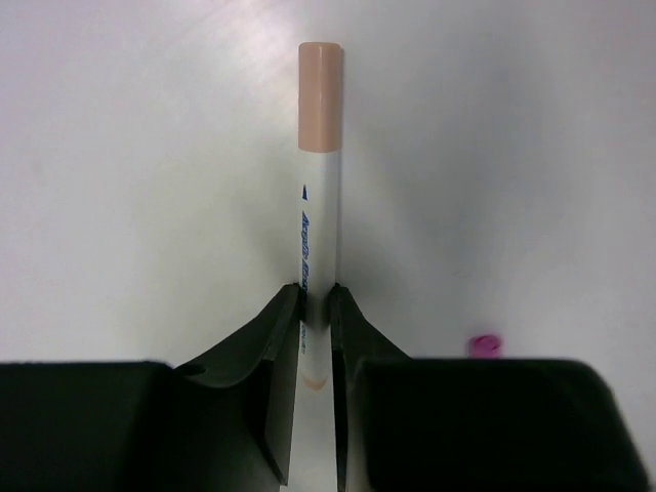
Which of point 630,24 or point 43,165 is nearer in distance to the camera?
point 630,24

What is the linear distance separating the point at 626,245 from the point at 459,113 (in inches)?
3.06

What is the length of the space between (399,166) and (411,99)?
21 mm

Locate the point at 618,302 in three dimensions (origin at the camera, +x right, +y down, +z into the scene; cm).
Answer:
(10.7, 2.1, 14.9)

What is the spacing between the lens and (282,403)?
96 millimetres

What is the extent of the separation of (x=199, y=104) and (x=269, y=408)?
96 mm

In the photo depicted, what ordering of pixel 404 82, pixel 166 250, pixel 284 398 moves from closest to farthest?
pixel 284 398, pixel 404 82, pixel 166 250

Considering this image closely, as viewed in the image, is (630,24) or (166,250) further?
(166,250)

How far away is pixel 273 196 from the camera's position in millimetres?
137

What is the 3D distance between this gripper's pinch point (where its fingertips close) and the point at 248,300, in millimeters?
26

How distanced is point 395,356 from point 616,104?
0.352ft

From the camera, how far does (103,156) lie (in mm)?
134

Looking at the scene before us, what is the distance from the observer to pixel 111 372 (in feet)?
0.110

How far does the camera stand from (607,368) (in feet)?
0.527

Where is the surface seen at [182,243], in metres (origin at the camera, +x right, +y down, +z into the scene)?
(-0.054, -0.001, 0.145)

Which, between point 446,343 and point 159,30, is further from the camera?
point 446,343

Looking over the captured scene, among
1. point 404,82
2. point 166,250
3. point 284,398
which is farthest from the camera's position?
point 166,250

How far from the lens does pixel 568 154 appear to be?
129 millimetres

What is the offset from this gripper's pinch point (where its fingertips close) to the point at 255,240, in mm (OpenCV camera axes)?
(-20, -21, -6)

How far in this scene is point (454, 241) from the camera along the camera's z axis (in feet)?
0.464

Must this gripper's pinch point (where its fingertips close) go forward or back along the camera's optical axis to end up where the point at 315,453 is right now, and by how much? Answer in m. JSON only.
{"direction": "forward", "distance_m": 0.034}

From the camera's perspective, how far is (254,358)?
3.23 inches

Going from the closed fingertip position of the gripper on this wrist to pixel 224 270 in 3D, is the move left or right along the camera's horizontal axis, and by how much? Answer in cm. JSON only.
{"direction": "left", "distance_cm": 3.3}

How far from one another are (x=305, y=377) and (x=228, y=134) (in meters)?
0.095

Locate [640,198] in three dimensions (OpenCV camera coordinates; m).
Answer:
(0.103, -0.016, 0.133)

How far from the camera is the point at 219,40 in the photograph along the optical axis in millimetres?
119
